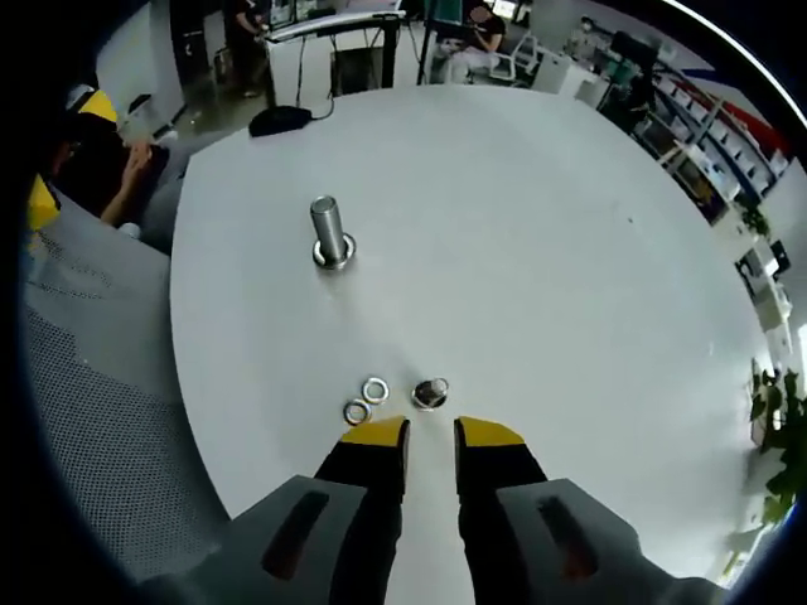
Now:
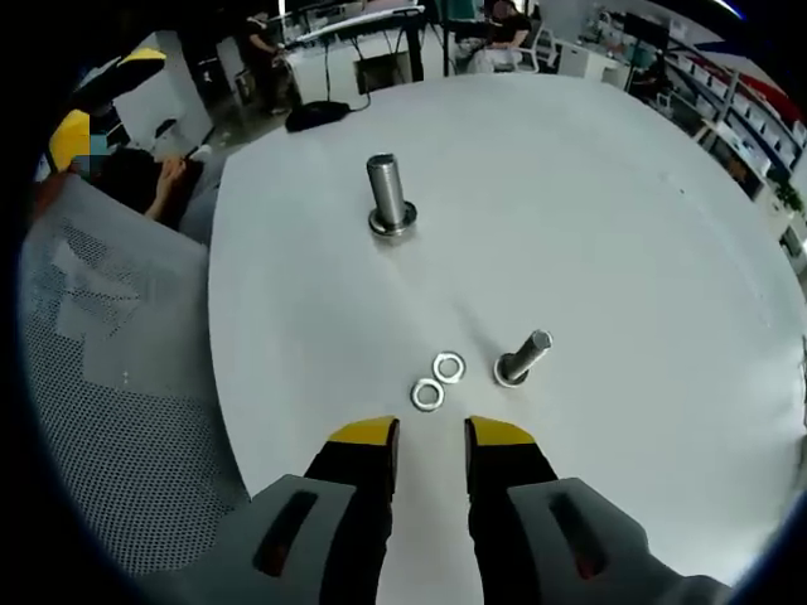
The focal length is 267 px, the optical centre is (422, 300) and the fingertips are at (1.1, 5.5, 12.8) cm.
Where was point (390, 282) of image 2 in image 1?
[328, 313]
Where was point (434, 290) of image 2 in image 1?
[366, 322]
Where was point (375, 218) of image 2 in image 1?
[318, 250]
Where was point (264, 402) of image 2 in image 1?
[223, 410]
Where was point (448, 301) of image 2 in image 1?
[379, 334]
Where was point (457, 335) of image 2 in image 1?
[384, 364]
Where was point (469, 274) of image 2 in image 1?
[399, 308]
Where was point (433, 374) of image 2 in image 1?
[363, 395]
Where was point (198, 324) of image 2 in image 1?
[159, 328]
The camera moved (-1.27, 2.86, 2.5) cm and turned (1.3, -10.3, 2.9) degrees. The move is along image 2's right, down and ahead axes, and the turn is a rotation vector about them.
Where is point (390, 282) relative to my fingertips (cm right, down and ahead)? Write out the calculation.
Match in image 1: (328, 313)
Lens distortion: small
With the camera's turn undone = (328, 313) rotated by (-1.3, 10.3, -2.9) degrees = (380, 322)
Disparity in y = 322 - 282 = 40 px
Pixels from centre = 322 - 300 = 22 px
Depth = (focal length × move down - pixels from centre × move ahead) / disparity = (267 × 2.86 - 22 × 2.5) / 40 = (763.62 - 55) / 40 = 708.62 / 40 = 17.7 cm
Right of the camera = (x - centre x) × depth / focal length = (390 - 422) × 17.7 / 267 = -2.1 cm
Down from the camera = (y - centre y) × depth / focal length = (282 - 300) × 17.7 / 267 = -1.2 cm
Offset = (right, down, depth) - fingertips = (-2.1, -1.2, 17.7) - (1.1, 5.5, 12.8) = (-3.2, -6.7, 4.9) cm
Between the fingers? no
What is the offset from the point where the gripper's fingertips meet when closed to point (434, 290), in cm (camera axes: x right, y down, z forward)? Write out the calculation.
Match in image 1: (366, 322)
Lens distortion: small
With the camera's turn undone = (366, 322) rotated by (-1.3, 10.3, -2.9) degrees = (416, 329)
Disparity in y = 329 - 290 = 39 px
Pixels from centre = 329 - 300 = 29 px
Depth = (focal length × move down - pixels from centre × move ahead) / disparity = (267 × 2.86 - 29 × 2.5) / 39 = (763.62 - 72.5) / 39 = 691.12 / 39 = 17.7 cm
Right of the camera = (x - centre x) × depth / focal length = (434 - 422) × 17.7 / 267 = 0.8 cm
Down from the camera = (y - centre y) × depth / focal length = (290 - 300) × 17.7 / 267 = -0.7 cm
Offset = (right, down, depth) - fingertips = (0.8, -0.7, 17.7) - (1.1, 5.5, 12.8) = (-0.3, -6.2, 4.9) cm
Between the fingers? no
